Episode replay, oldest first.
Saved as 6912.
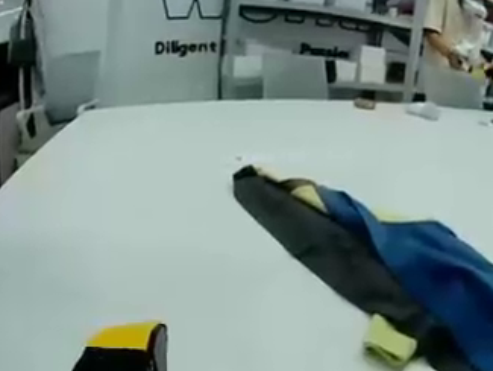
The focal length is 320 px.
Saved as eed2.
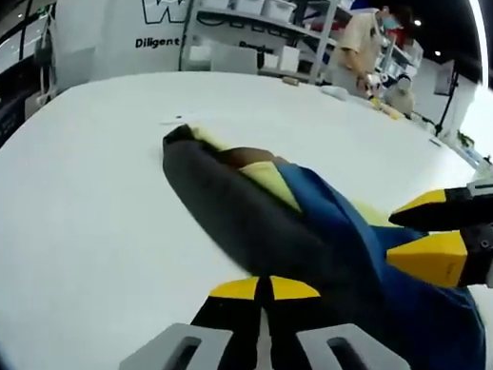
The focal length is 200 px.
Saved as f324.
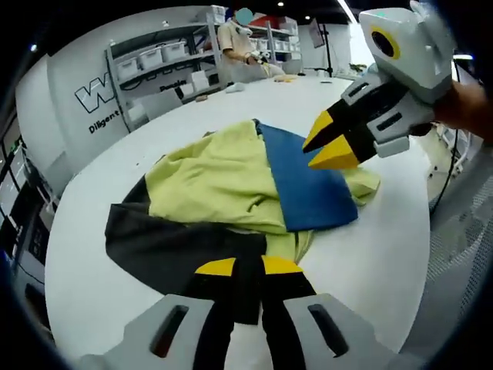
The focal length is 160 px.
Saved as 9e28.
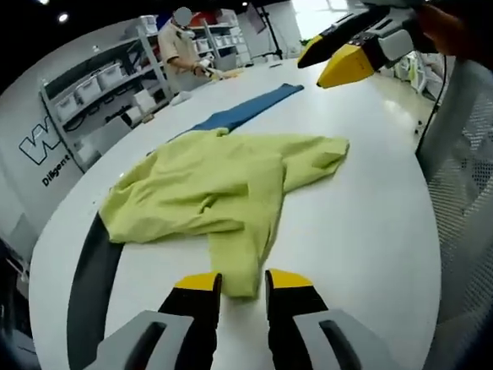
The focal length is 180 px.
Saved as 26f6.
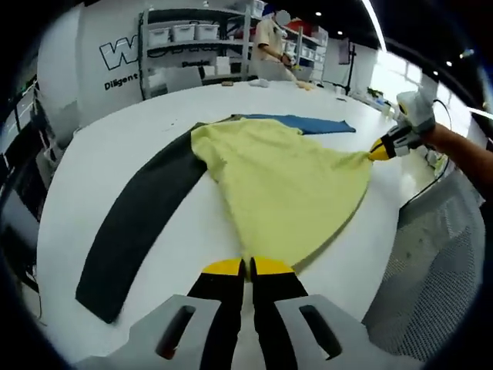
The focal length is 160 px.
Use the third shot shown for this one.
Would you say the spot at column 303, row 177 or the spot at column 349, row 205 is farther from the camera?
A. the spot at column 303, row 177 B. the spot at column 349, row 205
A. the spot at column 303, row 177
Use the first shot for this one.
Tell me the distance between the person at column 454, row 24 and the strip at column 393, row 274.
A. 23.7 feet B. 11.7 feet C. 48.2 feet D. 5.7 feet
D. 5.7 feet
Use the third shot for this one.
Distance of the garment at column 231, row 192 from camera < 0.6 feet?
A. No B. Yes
A. No
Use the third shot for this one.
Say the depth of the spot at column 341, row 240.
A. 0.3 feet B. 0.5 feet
B. 0.5 feet
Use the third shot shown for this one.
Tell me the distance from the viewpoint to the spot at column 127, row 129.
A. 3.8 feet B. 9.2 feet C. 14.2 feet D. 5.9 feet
D. 5.9 feet
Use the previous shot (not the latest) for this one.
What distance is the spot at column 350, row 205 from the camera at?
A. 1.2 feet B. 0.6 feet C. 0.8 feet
B. 0.6 feet
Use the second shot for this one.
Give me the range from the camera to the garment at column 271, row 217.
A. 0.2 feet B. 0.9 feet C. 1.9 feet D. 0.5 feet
D. 0.5 feet
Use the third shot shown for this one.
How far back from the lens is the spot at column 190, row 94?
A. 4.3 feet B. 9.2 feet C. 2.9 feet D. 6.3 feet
D. 6.3 feet
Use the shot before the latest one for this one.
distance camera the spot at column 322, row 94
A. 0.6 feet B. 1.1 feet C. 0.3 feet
B. 1.1 feet
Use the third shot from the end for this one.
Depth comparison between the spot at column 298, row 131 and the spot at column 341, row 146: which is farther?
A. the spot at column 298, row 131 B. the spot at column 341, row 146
A. the spot at column 298, row 131
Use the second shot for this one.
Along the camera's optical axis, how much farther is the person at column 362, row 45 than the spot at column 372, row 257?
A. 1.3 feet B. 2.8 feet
B. 2.8 feet
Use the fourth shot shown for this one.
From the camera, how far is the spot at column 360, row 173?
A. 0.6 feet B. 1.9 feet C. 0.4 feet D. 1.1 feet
A. 0.6 feet
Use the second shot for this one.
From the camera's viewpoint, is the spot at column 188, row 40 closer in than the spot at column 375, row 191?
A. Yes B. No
B. No
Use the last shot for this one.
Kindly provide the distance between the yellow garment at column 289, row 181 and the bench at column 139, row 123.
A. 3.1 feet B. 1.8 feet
B. 1.8 feet
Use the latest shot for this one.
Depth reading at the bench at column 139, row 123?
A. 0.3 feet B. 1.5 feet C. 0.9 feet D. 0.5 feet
B. 1.5 feet
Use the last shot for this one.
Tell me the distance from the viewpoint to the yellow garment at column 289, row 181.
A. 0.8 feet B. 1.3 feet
A. 0.8 feet
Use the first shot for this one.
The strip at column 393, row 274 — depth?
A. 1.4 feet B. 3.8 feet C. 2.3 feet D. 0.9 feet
D. 0.9 feet
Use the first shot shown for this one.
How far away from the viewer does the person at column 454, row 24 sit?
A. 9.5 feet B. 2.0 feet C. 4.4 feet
C. 4.4 feet
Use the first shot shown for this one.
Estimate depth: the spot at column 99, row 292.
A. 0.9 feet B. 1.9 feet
A. 0.9 feet
